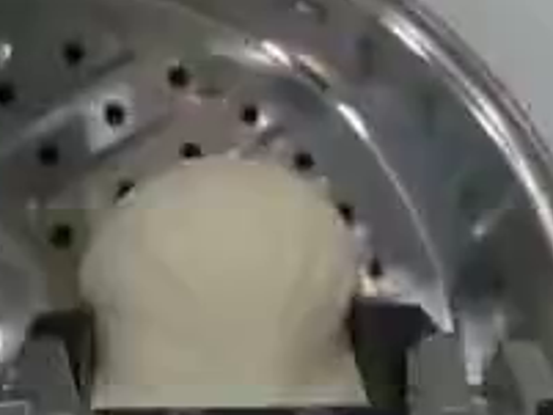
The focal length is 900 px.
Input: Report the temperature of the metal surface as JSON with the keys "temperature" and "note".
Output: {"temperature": null, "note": "The temperature can't be told from a photo."}
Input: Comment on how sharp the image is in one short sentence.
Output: The image is blurry and low in detail.
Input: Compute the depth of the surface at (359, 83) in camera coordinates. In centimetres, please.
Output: About 27.8 centimeters from the camera.
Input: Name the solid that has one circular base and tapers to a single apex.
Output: A cone
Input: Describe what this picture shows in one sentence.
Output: A smooth, rounded cream-colored object sits between dark gripper jaws, in front of a shiny metal surface with round holes in it.
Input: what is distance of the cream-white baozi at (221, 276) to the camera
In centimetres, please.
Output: It's 19.3 centimeters away.
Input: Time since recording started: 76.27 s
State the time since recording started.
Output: 76.27 s
